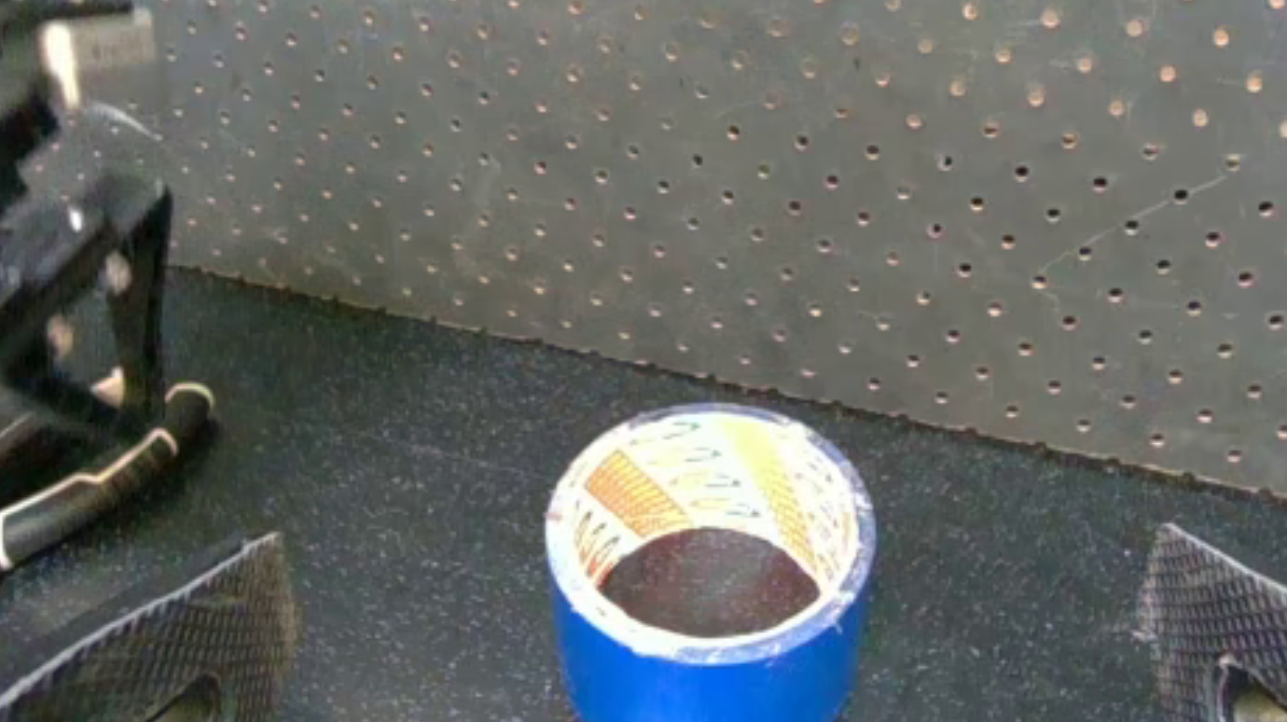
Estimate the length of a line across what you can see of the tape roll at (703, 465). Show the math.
Real size ≈ 7.8 cm
Edges: (552, 582), (865, 582)
Apparent size = 865 - 552 = 313 px
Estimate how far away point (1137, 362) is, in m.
0.330
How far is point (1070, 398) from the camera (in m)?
0.341
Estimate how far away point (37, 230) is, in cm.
22.8
